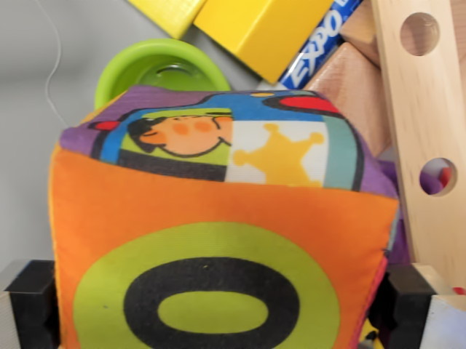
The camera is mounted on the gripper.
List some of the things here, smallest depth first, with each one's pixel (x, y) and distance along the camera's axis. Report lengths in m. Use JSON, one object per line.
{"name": "wooden plank with holes", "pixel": [424, 96], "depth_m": 0.130}
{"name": "yellow block", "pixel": [266, 35], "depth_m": 0.144}
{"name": "natural wooden block", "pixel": [360, 30], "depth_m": 0.150}
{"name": "natural wooden block", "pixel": [350, 81], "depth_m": 0.160}
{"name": "blue Expo marker", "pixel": [326, 38], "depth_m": 0.161}
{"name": "green plastic cup", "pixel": [169, 63], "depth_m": 0.164}

